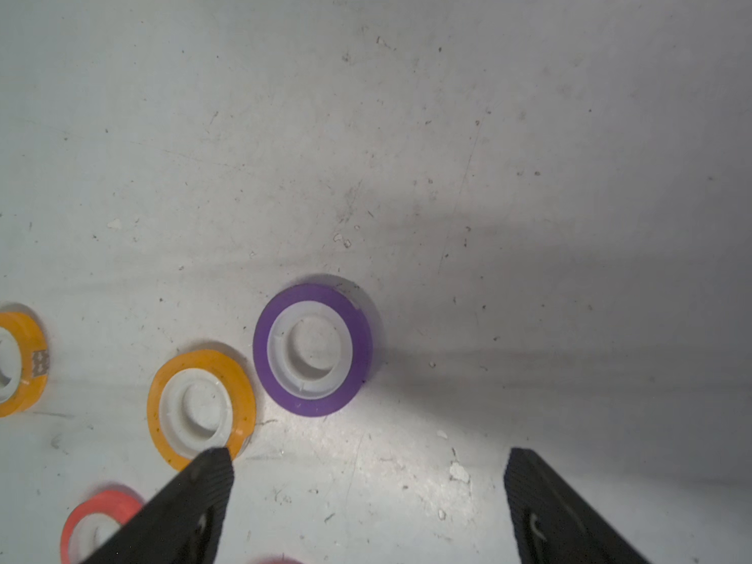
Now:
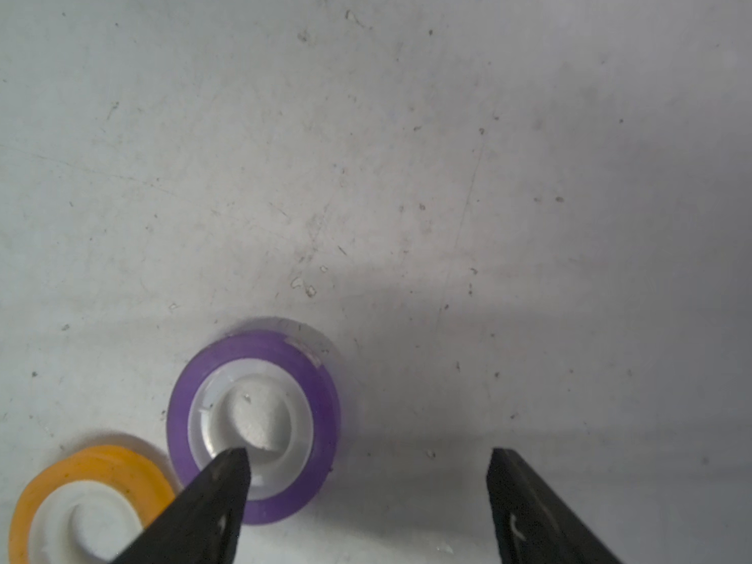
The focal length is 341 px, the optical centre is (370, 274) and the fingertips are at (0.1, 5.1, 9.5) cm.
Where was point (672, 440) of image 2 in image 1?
[625, 361]
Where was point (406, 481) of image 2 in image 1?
[414, 386]
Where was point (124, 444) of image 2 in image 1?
[218, 349]
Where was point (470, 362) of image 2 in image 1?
[464, 297]
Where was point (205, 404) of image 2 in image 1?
[278, 332]
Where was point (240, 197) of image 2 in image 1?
[299, 176]
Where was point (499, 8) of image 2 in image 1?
[493, 28]
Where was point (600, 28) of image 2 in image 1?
[574, 39]
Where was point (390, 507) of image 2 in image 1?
[401, 401]
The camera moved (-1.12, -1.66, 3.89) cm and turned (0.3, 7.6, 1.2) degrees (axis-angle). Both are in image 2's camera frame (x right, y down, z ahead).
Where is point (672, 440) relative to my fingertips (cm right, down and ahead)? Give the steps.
Same point in image 1: (625, 361)
Lens distortion: small
Corrected for the turn = (625, 361) rotated by (-0.3, -7.6, -1.2) degrees = (562, 351)
Parallax in x = 562 - 672 = -110 px
Pixels from centre = 562 - 370 = 192 px
Depth = (focal length * move right - pixels from centre * move ahead) / parallax = (341 * (-1.12) - 192 * 3.89) / (-110) = (-381.92 - 746.88) / (-110) = -1128.8 / (-110) = 10.3 cm
Right of the camera: about 9.2 cm
Down from the camera: about 4.7 cm
Offset = (right, down, depth) - fingertips = (9.2, 4.7, 10.3) - (0.1, 5.1, 9.5) = (9.1, -0.4, 0.8) cm
Between the fingers? no
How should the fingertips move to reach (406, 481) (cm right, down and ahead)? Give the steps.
Same point in image 1: (414, 386)
Lens distortion: small
Corrected for the turn = (414, 386) rotated by (-0.3, -7.6, -1.2) degrees = (371, 387)
Parallax in y = 387 - 481 = -94 px
Pixels from centre = 387 - 274 = 113 px
Depth = (focal length * move down - pixels from centre * move ahead) / parallax = (341 * (-1.66) - 113 * 3.89) / (-94) = (-566.06 - 439.57) / (-94) = -1005.63 / (-94) = 10.7 cm
Right of the camera: about 1.1 cm
Down from the camera: about 6.1 cm
Offset = (right, down, depth) - fingertips = (1.1, 6.1, 10.7) - (0.1, 5.1, 9.5) = (1.0, 1.0, 1.2) cm
Between the fingers? maybe
